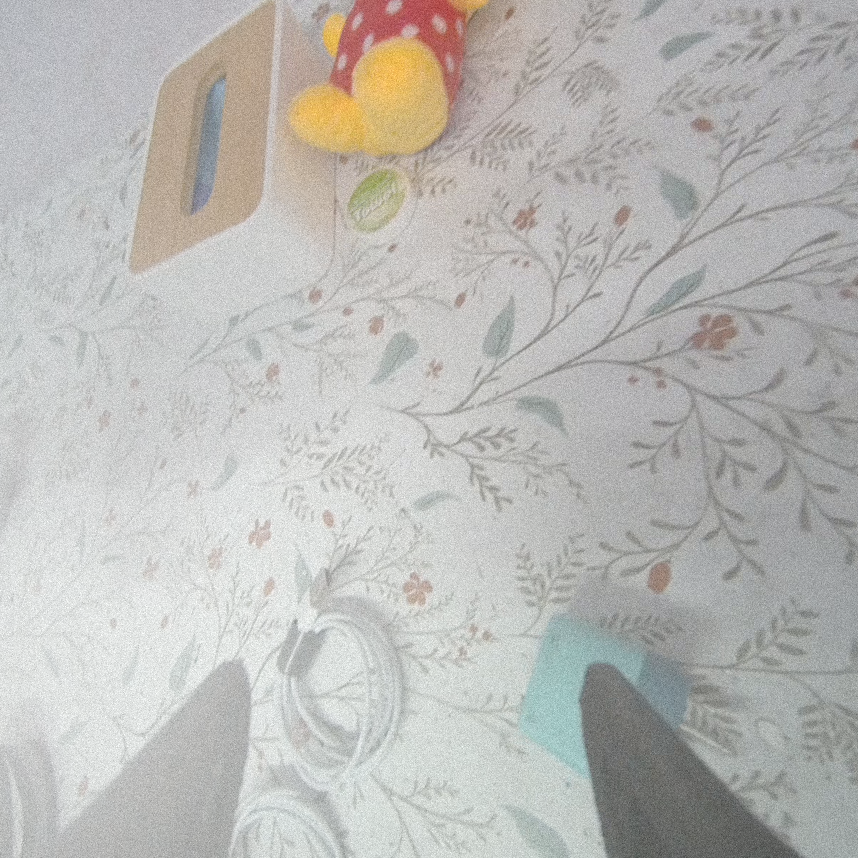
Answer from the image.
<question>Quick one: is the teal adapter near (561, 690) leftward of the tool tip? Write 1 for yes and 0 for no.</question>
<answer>0</answer>
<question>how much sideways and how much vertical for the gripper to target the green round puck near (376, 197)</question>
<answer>Left: 1.0 in, then up: 2.8 in</answer>
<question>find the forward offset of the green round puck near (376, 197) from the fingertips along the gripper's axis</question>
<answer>10.1 in</answer>
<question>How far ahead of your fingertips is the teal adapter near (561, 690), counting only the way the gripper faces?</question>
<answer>1.8 in</answer>
